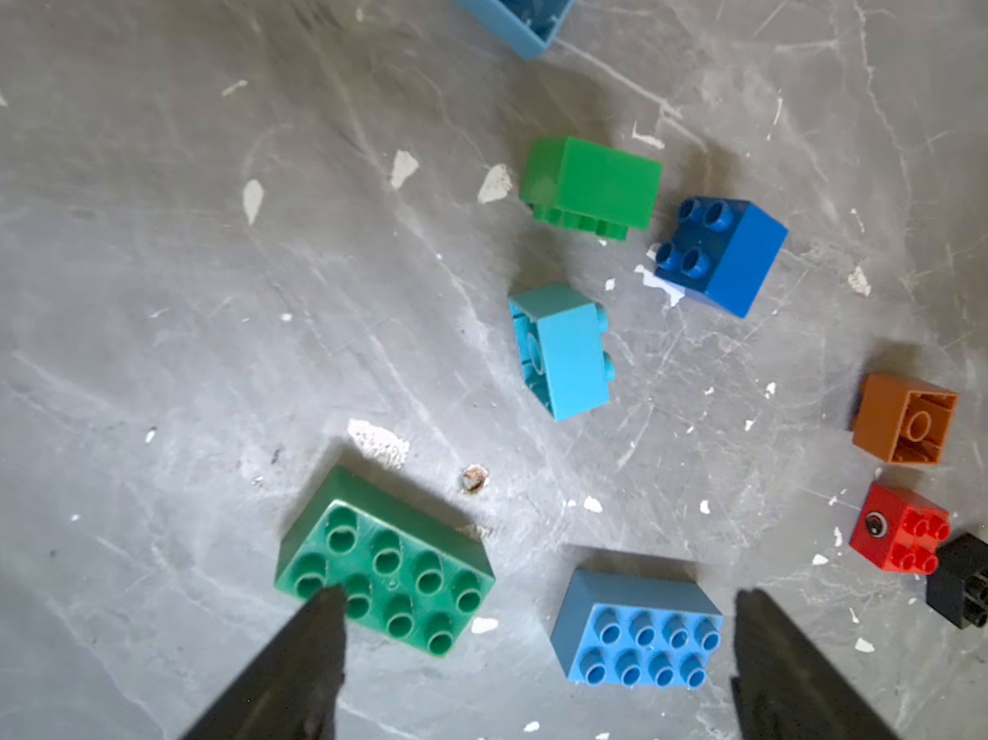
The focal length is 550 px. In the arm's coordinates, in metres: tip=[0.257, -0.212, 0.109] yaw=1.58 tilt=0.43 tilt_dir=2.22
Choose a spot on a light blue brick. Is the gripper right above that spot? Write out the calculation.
Light blue brick: pixel (639, 629)
Where the gripper would land: (427, 403)
Gap right in the picture: about 0.071 m
Gap up in the picture: about -0.087 m
Picture right, in the arm's axes = (cos(yaw), sin(yaw)) = (cos(1.58), sin(1.58)) = (-0.009, 1.000)
Picture up, in the arm's axes = (-sin(yaw), cos(yaw)) = (-1.000, -0.009)
Move = gap right * picture right + gap up * picture up = 0.071 * (-0.009, 1.000) + (-0.087) * (-1.000, -0.009) = (0.086, 0.072) m
Target = tip + move = (0.257, -0.212) + (0.086, 0.072) = (0.343, -0.140) m
Length of the move = sqrt(0.086^2 + 0.072^2) = 0.112 m
Lined up (within 0.02 m)? 0.112 >= 0.02, so no
